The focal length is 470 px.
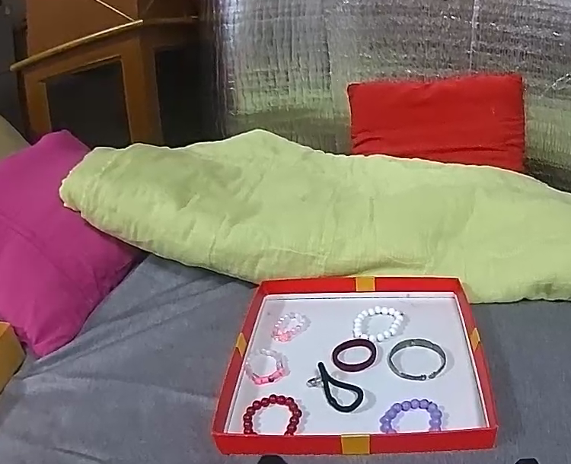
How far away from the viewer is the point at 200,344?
0.568 meters

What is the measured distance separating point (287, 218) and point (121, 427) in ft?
1.158

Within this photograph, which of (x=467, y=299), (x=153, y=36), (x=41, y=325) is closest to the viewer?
(x=467, y=299)

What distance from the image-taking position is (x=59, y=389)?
52.8cm

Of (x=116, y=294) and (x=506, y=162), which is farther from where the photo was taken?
(x=506, y=162)

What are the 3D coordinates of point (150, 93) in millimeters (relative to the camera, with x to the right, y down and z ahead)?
(-337, -344, 1080)

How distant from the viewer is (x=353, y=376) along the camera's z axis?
0.476 meters

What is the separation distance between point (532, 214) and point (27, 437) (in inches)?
29.07

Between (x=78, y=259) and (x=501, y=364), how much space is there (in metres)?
0.619

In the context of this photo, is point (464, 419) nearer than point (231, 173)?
Yes

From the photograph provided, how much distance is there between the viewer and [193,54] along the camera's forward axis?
47.85 inches

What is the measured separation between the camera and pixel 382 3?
101.9cm

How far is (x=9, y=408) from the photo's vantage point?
0.517 meters

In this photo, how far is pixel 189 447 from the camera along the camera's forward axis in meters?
0.420

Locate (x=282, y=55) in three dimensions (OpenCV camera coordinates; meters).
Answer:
(-0.026, -0.455, 1.148)

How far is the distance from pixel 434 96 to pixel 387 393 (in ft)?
2.605

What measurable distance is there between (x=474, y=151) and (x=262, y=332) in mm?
676

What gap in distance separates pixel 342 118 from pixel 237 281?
647 mm

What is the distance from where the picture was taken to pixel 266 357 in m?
0.526

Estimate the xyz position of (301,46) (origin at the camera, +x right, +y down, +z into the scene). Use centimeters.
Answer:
(1.9, -47.4, 112.5)

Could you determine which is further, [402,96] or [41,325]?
[402,96]

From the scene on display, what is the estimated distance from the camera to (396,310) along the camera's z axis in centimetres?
56.7

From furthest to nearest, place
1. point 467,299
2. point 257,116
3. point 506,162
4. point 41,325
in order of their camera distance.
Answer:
point 257,116
point 506,162
point 41,325
point 467,299
